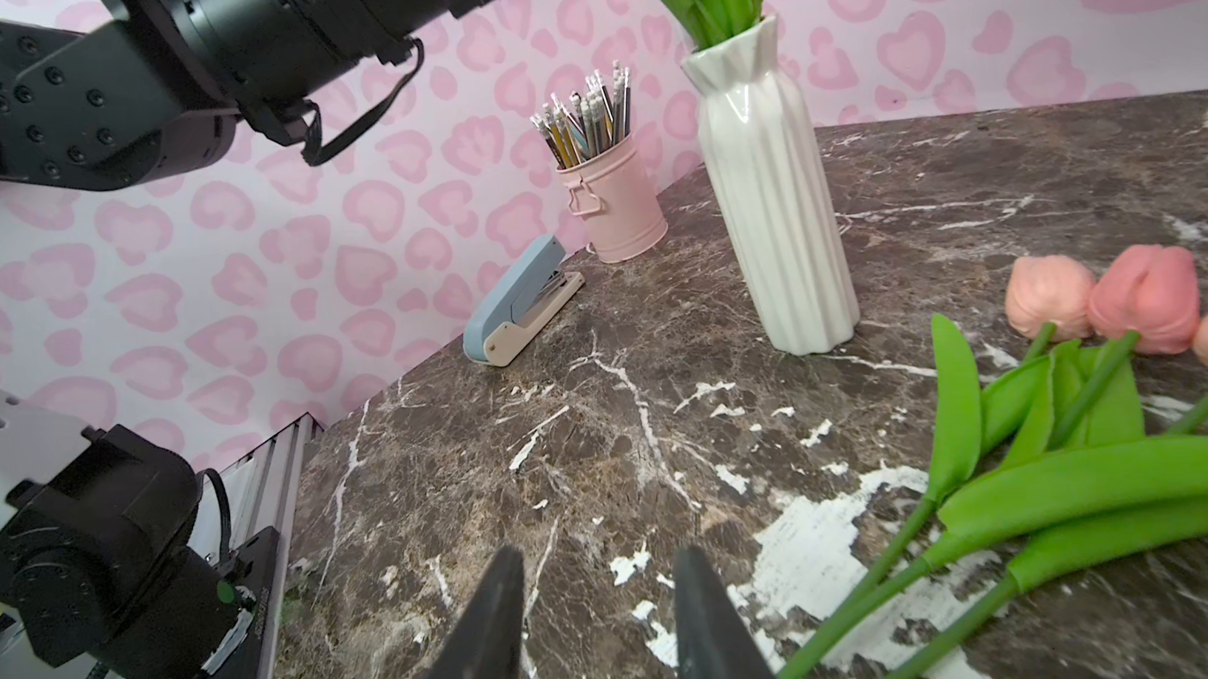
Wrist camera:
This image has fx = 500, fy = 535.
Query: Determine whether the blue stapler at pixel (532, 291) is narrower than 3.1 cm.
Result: No.
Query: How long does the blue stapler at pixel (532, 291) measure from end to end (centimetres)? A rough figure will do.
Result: 14
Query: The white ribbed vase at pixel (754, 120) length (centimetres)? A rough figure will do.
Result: 18
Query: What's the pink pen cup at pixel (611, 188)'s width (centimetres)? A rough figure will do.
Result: 9
